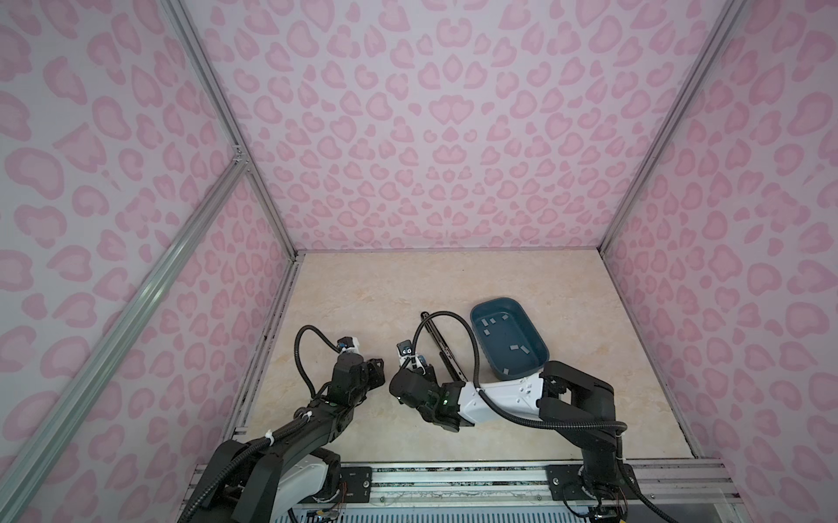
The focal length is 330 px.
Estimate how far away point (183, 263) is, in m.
0.698
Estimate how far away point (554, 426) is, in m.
0.471
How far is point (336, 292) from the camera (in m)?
1.122
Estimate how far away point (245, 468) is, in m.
0.461
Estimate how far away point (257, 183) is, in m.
1.012
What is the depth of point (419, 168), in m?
1.018
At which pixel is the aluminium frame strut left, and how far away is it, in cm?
(133, 323), 57.6 cm
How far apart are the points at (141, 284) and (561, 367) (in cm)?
78.6
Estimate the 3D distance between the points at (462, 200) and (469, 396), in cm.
69.6
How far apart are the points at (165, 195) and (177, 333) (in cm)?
30.5
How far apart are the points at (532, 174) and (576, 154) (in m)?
0.135
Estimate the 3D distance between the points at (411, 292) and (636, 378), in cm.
71.1
